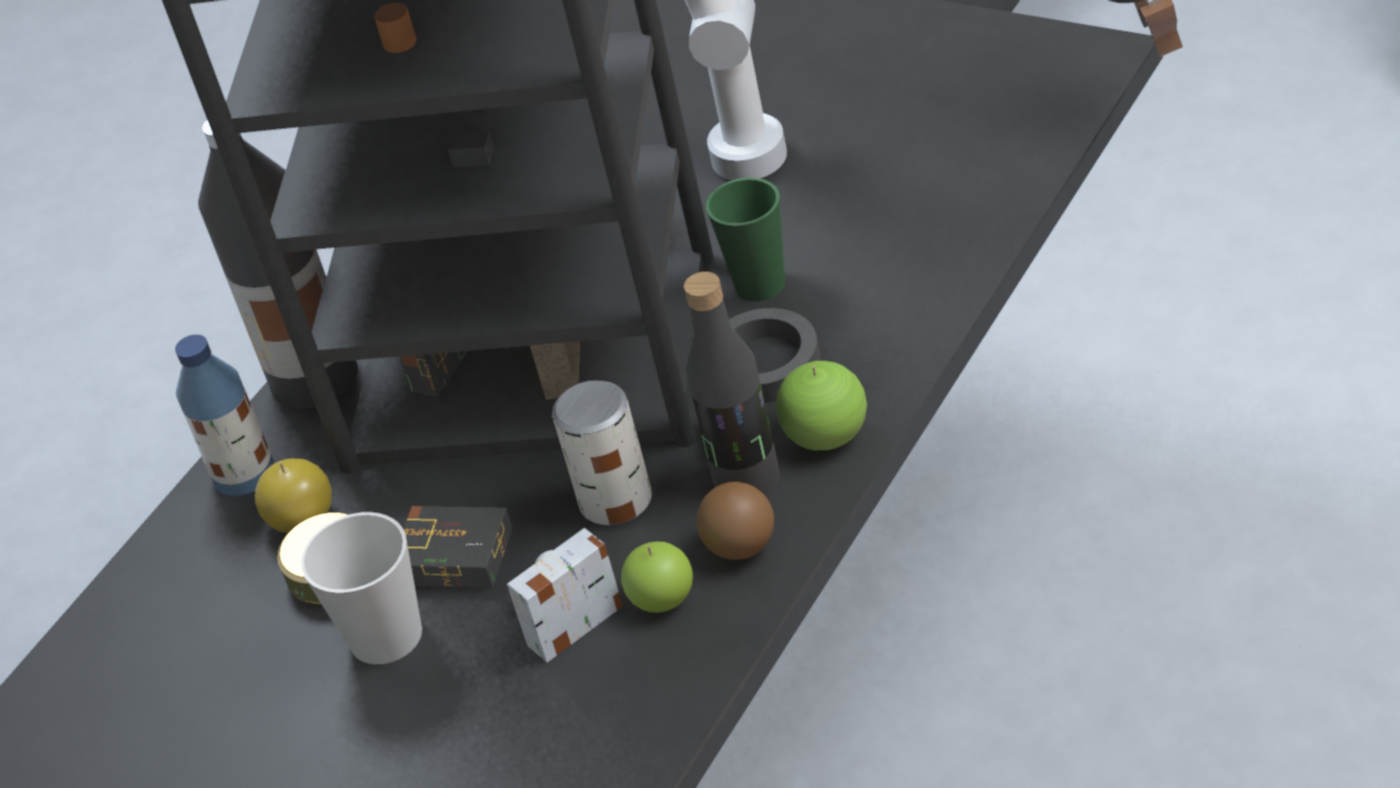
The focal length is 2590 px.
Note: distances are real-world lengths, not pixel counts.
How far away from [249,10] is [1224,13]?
160.6cm

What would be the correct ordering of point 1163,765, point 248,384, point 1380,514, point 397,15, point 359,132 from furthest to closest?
point 248,384
point 1380,514
point 1163,765
point 359,132
point 397,15

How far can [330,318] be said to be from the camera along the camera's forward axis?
2.350m

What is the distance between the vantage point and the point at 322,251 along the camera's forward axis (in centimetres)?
381.3

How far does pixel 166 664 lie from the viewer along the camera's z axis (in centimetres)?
227.4

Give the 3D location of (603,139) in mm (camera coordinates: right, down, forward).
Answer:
(-79, -208, 2122)

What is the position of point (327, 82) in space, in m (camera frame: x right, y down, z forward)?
(-0.310, -0.259, 2.159)

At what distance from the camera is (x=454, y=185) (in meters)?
2.244

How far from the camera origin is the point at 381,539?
7.294 ft

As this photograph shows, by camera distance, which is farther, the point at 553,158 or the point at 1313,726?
the point at 1313,726

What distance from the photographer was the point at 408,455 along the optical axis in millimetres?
2406

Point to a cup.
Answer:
[365, 584]

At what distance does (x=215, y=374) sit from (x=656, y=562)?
0.459 metres

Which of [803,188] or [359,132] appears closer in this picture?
[359,132]

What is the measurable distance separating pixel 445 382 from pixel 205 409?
0.772 feet

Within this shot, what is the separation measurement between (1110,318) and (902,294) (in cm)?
101.2

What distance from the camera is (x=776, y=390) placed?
2.375 m

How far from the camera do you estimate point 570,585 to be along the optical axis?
2171 millimetres
